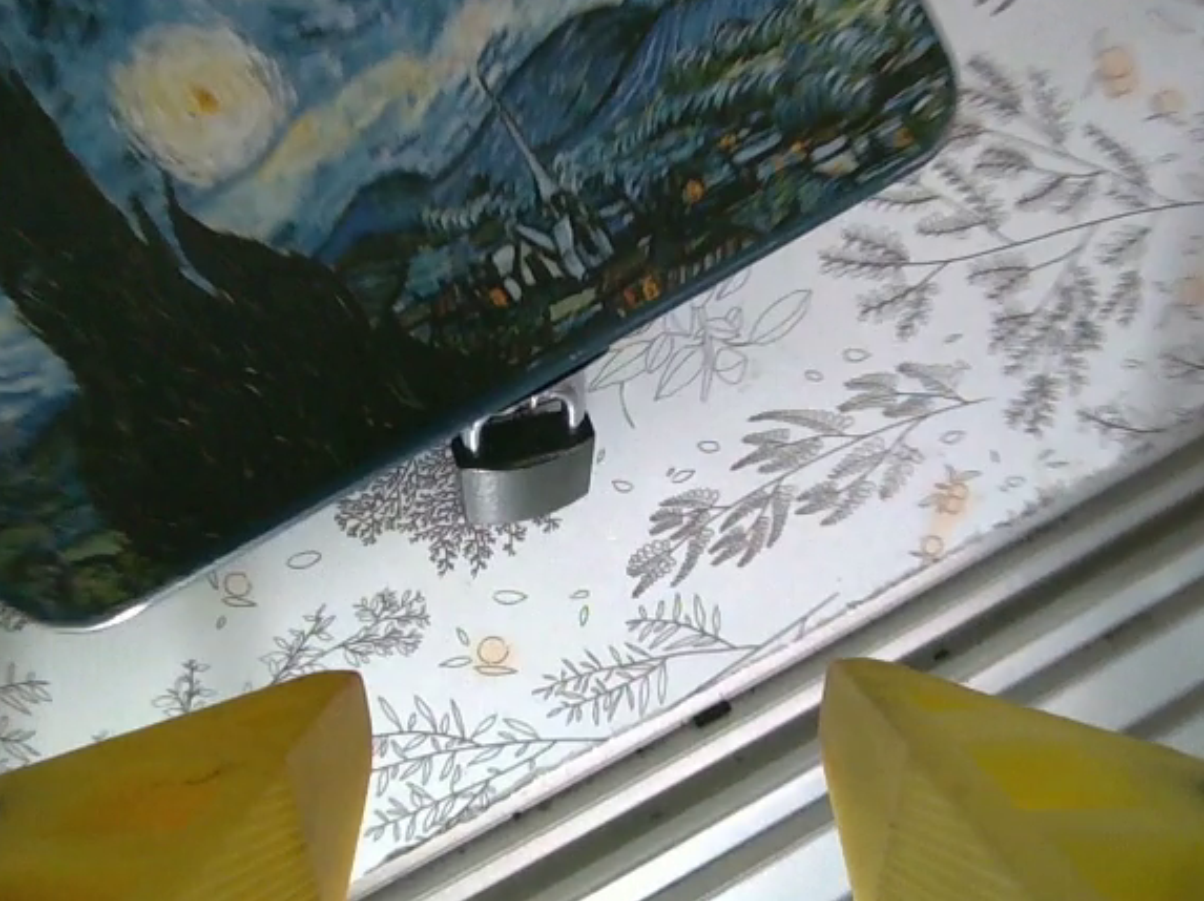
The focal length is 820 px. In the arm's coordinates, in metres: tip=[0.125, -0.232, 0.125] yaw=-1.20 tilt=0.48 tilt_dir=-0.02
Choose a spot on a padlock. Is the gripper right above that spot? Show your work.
Padlock: pixel (526, 475)
Spot straight below the gripper: (505, 540)
Offset right in the picture ~ 0.002 m
Offset up in the picture ~ 0.019 m
Picture right, in the arm's axes = (cos(yaw), sin(yaw)) = (cos(-1.20), sin(-1.20)) = (0.362, -0.932)
Picture up, in the arm's axes = (-sin(yaw), cos(yaw)) = (0.932, 0.362)
Move = offset right * picture right + offset up * picture up = 0.002 * (0.362, -0.932) + 0.019 * (0.932, 0.362) = (0.018, 0.005) m
New position = tip + move = (0.125, -0.232) + (0.018, 0.005) = (0.143, -0.227) m
Length of the move = sqrt(0.018**2 + 0.005**2) = 0.019 m
Lined up (within 0.02 m)? 0.019 < 0.02, so yes
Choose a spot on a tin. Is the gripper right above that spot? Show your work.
Tin: pixel (429, 154)
Spot straight below the gripper: (505, 540)
Offset right in the picture ~ -0.018 m
Offset up in the picture ~ 0.072 m
Picture right, in the arm's axes = (cos(yaw), sin(yaw)) = (cos(-1.20), sin(-1.20)) = (0.362, -0.932)
Picture up, in the arm's axes = (-sin(yaw), cos(yaw)) = (0.932, 0.362)
Move = offset right * picture right + offset up * picture up = -0.018 * (0.362, -0.932) + 0.072 * (0.932, 0.362) = (0.061, 0.043) m
New position = tip + move = (0.125, -0.232) + (0.061, 0.043) = (0.186, -0.189) m
Length of the move = sqrt(0.061**2 + 0.043**2) = 0.075 m
Lined up (within 0.02 m)? 0.075 >= 0.02, so no
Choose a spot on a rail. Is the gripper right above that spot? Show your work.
Rail: pixel (1078, 618)
Spot straight below the gripper: (505, 540)
Offset right in the picture ~ 0.165 m
Offset up in the picture ~ -0.032 m
Picture right, in the arm's axes = (cos(yaw), sin(yaw)) = (cos(-1.20), sin(-1.20)) = (0.362, -0.932)
Picture up, in the arm's axes = (-sin(yaw), cos(yaw)) = (0.932, 0.362)
Move = offset right * picture right + offset up * picture up = 0.165 * (0.362, -0.932) + (-0.032) * (0.932, 0.362) = (0.030, -0.165) m
New position = tip + move = (0.125, -0.232) + (0.030, -0.165) = (0.155, -0.397) m
Length of the move = sqrt(0.030**2 + (-0.165)**2) = 0.168 m
Lined up (within 0.02 m)? 0.168 >= 0.02, so no
